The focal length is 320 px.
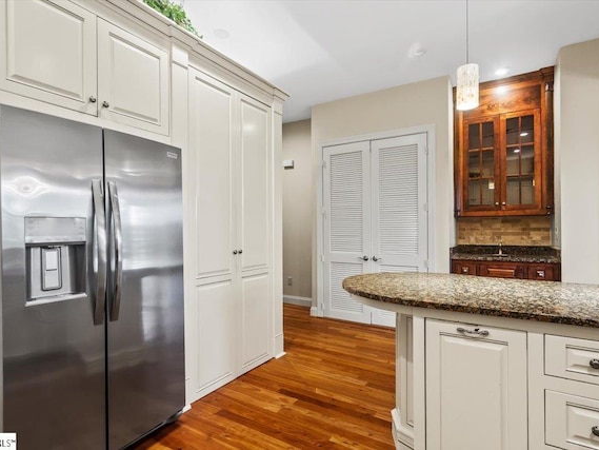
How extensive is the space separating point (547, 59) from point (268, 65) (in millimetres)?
2913

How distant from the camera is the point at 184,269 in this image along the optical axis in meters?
2.20

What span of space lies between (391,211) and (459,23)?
201cm

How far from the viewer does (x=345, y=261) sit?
14.2 feet

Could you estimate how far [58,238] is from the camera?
1.47 meters

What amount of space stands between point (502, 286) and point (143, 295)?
6.71 ft

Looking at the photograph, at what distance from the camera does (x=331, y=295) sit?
442 centimetres

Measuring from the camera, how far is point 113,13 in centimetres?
180

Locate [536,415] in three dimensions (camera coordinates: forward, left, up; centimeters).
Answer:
(133, -99, -79)

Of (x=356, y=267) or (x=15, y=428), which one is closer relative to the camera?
(x=15, y=428)

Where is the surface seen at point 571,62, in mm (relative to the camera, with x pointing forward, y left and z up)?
(3073, -2612, 1559)

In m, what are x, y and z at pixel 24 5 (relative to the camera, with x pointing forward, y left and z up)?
(1.45, 1.24, 0.99)

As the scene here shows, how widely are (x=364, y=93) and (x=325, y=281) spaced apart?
257 cm

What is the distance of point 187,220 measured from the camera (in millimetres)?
2246

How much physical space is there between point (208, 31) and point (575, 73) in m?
3.45

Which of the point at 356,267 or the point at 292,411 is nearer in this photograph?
the point at 292,411

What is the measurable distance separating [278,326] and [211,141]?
185cm

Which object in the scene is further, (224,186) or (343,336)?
(343,336)

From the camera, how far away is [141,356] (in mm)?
1859

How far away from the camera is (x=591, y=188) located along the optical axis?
3.00 metres

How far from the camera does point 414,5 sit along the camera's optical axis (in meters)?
2.51

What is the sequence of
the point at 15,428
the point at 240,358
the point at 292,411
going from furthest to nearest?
the point at 240,358 → the point at 292,411 → the point at 15,428

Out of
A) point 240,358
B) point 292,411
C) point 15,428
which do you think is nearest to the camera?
point 15,428
